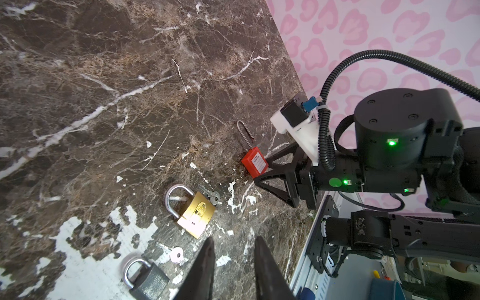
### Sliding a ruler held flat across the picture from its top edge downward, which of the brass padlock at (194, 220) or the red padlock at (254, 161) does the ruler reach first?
the red padlock

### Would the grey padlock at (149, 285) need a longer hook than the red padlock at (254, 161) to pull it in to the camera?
no

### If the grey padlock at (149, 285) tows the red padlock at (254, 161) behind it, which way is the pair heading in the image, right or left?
left

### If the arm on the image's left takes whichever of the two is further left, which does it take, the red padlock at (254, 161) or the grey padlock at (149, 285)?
the grey padlock

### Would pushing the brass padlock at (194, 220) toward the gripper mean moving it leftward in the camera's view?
no

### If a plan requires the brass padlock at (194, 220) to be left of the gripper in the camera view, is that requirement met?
yes

